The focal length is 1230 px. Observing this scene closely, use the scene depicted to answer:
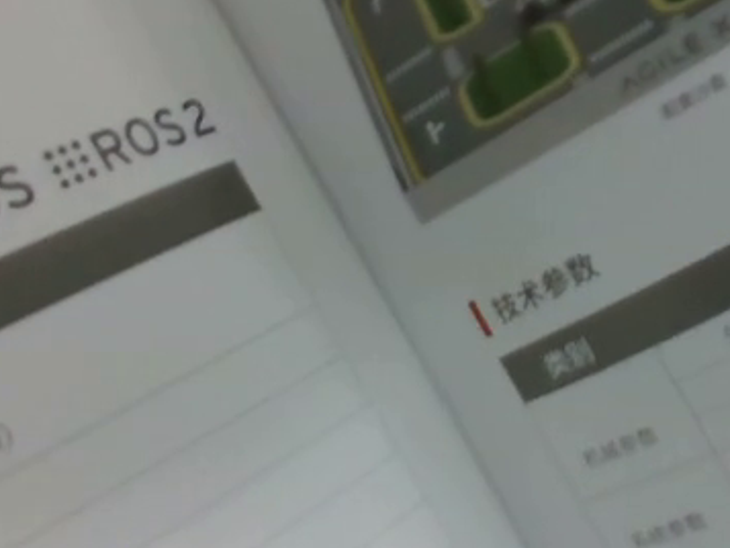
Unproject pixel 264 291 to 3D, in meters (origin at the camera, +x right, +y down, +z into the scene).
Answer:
(-0.015, 0.003, 0.187)

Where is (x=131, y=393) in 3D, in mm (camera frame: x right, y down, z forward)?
(-33, 17, 176)

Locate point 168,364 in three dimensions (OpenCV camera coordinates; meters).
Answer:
(-0.028, 0.013, 0.179)

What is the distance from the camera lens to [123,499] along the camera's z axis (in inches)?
6.79

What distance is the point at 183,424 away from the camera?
0.18 metres

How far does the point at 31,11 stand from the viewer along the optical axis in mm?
184

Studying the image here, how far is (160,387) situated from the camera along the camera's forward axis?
0.18m

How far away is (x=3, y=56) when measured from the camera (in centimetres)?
18.1

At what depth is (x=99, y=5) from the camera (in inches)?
7.40

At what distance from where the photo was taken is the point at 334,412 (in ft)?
0.62

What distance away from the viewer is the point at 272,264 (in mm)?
189

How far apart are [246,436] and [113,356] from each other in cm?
2.2

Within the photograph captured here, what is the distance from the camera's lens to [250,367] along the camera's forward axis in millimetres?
184
